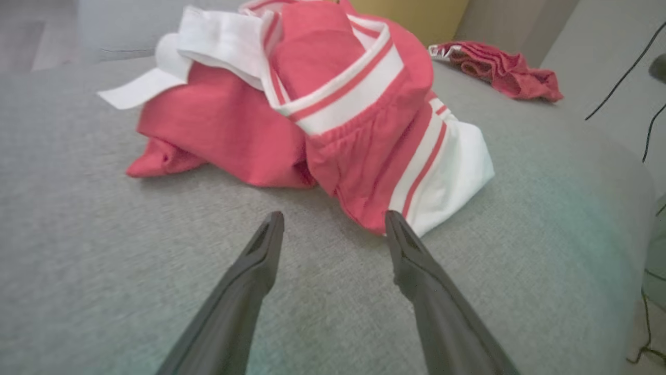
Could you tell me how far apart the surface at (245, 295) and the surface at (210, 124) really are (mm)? Around 88 millimeters, point to point.
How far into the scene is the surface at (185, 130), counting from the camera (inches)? Roughly 4.7 inches from the viewpoint.
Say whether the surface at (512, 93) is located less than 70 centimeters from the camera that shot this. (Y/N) Y.
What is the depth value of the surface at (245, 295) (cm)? Its depth is about 6.9 centimeters.
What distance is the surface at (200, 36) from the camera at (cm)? 12.0 centimeters.
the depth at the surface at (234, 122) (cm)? That's 12.5 centimeters.
